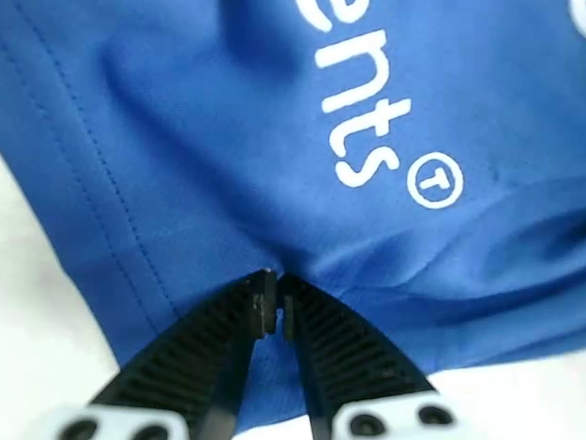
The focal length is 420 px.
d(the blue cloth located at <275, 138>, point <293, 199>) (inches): 0.7
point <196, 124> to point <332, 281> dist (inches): 2.4
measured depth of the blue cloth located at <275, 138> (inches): 4.4
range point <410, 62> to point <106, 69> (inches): 3.1
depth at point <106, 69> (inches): 3.9
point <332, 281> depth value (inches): 5.2
